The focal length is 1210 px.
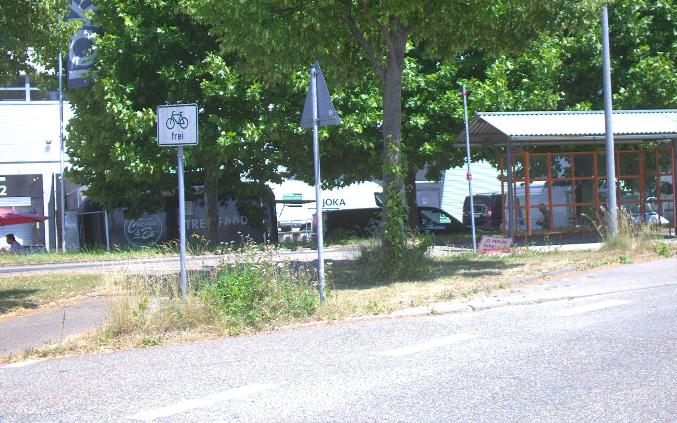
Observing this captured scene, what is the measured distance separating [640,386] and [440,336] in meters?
3.04

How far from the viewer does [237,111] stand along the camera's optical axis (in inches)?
997

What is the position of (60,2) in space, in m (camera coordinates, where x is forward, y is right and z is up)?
(14.55, -3.33, 2.45)

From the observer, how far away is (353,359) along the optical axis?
1039cm

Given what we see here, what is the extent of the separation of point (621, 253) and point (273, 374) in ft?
39.5

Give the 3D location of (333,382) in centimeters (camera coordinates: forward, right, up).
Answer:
(919, -2, -132)

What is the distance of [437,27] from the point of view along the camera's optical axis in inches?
720

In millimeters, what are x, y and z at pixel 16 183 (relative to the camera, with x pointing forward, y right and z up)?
(51011, -13495, 1010)

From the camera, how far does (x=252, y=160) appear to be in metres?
29.3

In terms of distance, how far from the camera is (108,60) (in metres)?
25.3

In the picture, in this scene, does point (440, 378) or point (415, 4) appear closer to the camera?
point (440, 378)

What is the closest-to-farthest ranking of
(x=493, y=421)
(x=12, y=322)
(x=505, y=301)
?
(x=493, y=421) < (x=505, y=301) < (x=12, y=322)

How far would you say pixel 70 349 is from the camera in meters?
12.0

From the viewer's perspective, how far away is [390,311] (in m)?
13.1

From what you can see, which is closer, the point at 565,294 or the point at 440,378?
the point at 440,378

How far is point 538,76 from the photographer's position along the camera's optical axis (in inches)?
1112

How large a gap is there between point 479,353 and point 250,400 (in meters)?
2.69

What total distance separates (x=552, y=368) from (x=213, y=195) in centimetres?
2163

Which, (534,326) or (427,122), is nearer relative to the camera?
(534,326)

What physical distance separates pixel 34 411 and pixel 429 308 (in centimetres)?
591

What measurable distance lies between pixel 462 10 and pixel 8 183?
37.2 m

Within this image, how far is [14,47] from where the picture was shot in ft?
47.4

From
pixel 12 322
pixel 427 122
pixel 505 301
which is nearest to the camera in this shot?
pixel 505 301
